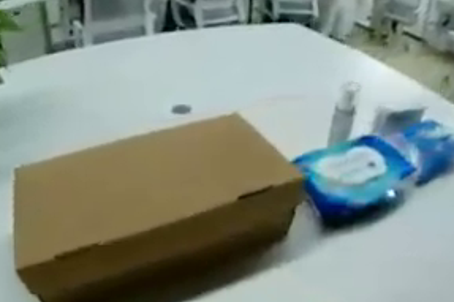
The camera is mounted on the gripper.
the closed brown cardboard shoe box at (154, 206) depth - 31.1 cm
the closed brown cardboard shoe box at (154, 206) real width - 16.9 cm
